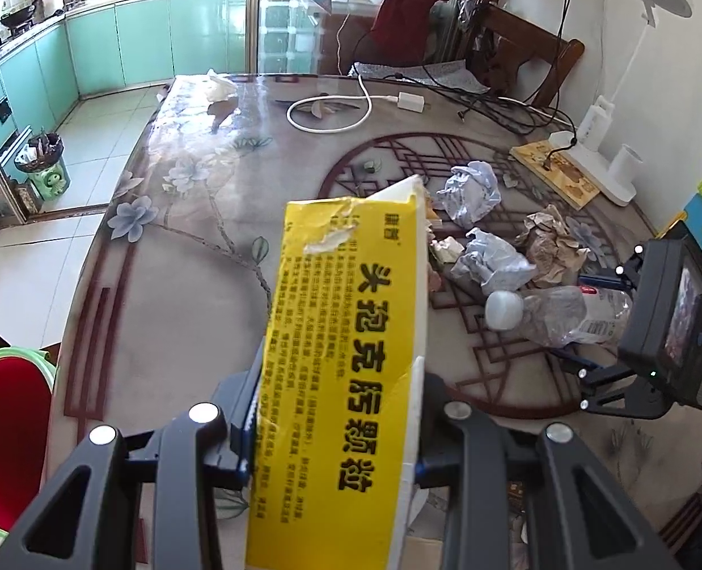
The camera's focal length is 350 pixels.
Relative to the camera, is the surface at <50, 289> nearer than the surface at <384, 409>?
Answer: No
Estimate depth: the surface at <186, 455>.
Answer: 6.2 cm
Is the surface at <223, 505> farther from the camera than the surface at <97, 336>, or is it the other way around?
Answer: The surface at <97, 336>
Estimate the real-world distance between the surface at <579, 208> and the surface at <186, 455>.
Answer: 56.5 cm
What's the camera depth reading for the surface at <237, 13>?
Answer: 171.9 cm
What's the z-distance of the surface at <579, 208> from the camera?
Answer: 44.6 cm
